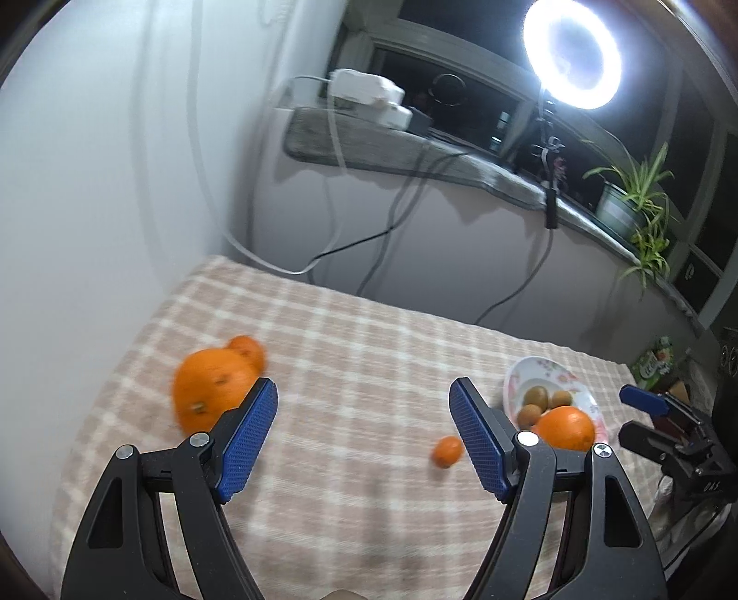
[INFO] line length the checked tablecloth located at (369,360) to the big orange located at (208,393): 166 mm
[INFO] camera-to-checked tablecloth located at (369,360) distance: 283 mm
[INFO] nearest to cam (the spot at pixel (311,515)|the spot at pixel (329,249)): the spot at pixel (311,515)
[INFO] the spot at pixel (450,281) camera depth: 515 mm
